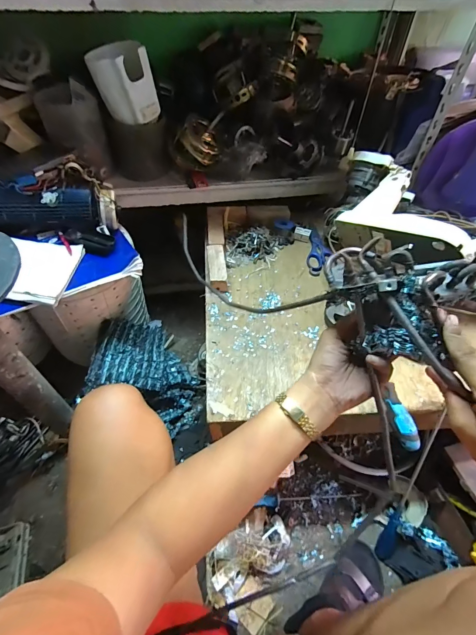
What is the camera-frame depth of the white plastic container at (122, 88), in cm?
71.0
